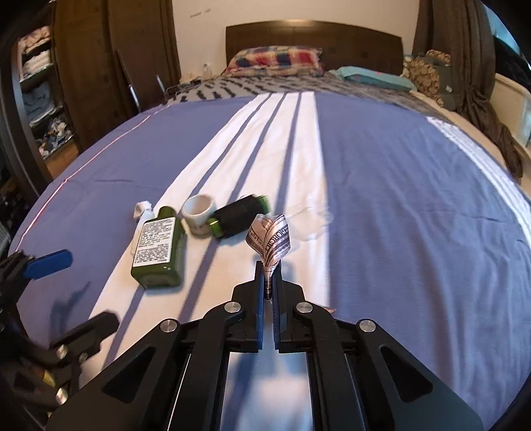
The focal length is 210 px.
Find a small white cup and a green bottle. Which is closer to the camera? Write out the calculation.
Small white cup: pixel (199, 207), depth ≈ 18.8 cm
Green bottle: pixel (161, 249), depth ≈ 14.9 cm
Comparison: 14.9 < 18.8
Answer: green bottle
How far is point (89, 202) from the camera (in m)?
0.256
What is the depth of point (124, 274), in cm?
16.0
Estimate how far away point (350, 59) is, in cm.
114.2
